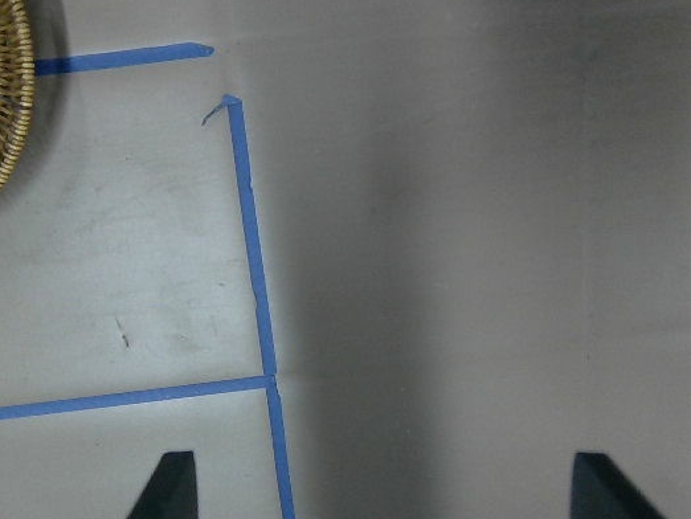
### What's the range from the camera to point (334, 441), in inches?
It's about 18.5in away.

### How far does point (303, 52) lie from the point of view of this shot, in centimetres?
Roughly 40.2cm from the viewpoint.

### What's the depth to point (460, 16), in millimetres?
Close to 404mm.

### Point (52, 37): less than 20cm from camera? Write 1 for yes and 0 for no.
0

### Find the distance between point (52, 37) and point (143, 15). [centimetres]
They're about 6.0cm apart.

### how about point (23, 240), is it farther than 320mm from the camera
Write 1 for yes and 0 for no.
1

